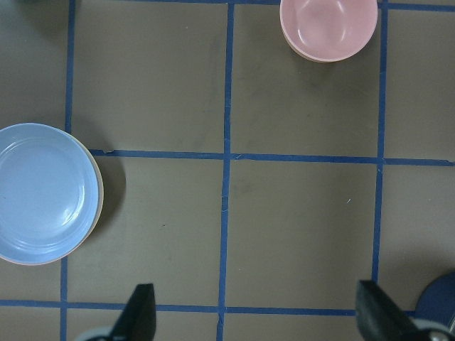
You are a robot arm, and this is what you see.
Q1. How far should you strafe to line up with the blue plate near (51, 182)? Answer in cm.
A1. left: 28.4 cm

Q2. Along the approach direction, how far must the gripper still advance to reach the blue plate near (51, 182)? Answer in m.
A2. 0.346 m

